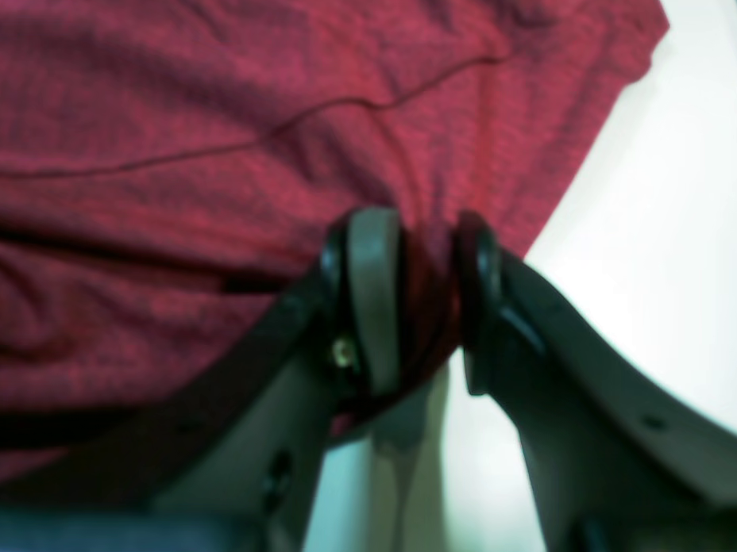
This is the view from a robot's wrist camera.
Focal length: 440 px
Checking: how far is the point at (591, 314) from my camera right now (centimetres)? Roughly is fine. 12
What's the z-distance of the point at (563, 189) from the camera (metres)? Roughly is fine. 0.12
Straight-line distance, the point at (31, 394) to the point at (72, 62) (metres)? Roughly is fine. 0.08
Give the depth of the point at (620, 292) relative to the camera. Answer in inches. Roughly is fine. 5
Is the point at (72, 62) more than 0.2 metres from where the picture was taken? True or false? false
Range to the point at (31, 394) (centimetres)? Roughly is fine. 10
